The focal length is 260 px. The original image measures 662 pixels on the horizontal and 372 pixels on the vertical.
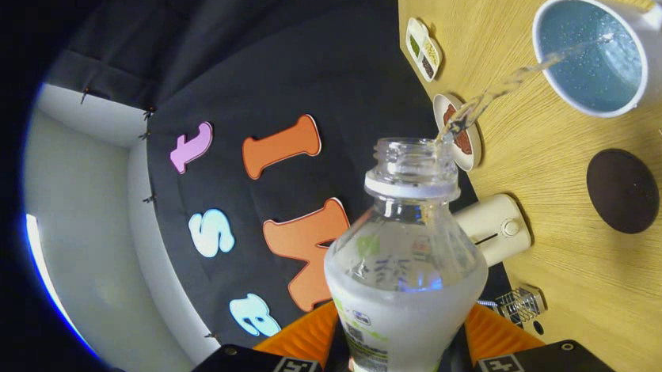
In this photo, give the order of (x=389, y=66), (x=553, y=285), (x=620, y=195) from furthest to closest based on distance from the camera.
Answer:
(x=389, y=66), (x=553, y=285), (x=620, y=195)

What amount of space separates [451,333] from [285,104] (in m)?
0.898

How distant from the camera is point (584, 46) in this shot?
0.230ft

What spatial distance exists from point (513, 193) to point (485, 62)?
0.252 m

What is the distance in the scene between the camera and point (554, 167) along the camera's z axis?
215 mm

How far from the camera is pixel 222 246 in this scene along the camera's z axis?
90.8 cm

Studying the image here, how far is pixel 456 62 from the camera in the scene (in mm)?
387

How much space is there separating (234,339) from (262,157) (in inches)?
35.05

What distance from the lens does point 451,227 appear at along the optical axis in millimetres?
81

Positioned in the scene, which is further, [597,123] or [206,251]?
[206,251]

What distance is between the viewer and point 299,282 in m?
0.770

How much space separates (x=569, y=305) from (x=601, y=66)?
39.6cm

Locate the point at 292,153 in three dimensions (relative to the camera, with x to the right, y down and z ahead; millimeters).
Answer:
(-126, -118, 821)

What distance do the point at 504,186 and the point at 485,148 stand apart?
9.0 centimetres

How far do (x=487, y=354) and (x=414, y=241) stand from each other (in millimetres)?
60

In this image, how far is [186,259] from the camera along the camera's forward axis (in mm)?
1001

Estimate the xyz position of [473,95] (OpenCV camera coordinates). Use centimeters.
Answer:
(23.9, -18.7, 38.0)

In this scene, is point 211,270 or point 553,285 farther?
point 211,270

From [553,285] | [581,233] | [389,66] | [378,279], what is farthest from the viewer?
[389,66]

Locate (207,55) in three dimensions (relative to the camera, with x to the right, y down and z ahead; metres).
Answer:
(-0.648, -0.693, 0.999)

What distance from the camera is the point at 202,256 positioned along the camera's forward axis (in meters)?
0.953

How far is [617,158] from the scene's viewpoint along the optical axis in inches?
4.38
